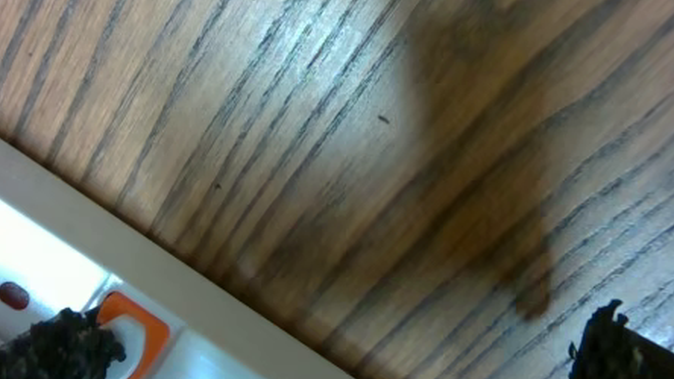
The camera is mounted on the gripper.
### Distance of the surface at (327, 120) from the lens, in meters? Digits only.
0.106

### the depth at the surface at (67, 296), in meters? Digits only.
0.104

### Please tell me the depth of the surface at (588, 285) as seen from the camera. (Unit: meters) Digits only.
0.108

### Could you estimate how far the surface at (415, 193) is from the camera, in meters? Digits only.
0.108

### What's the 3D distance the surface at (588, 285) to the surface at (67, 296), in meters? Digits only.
0.111

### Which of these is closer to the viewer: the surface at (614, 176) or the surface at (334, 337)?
surface at (614, 176)

